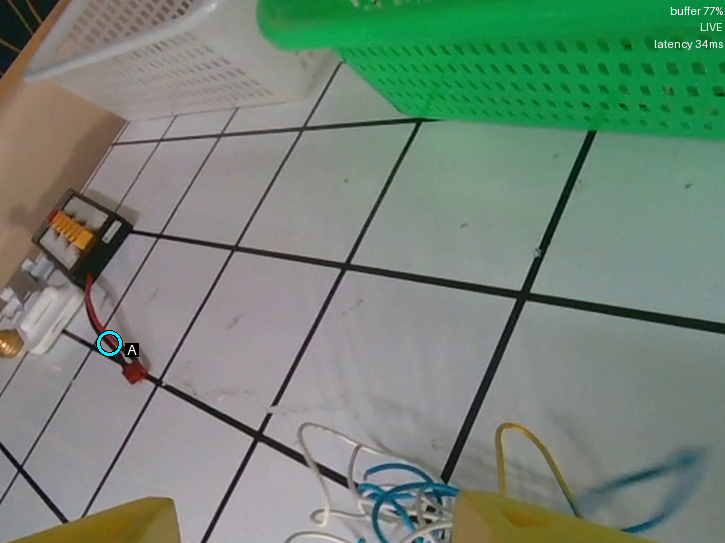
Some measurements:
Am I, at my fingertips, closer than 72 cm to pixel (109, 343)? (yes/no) Yes.
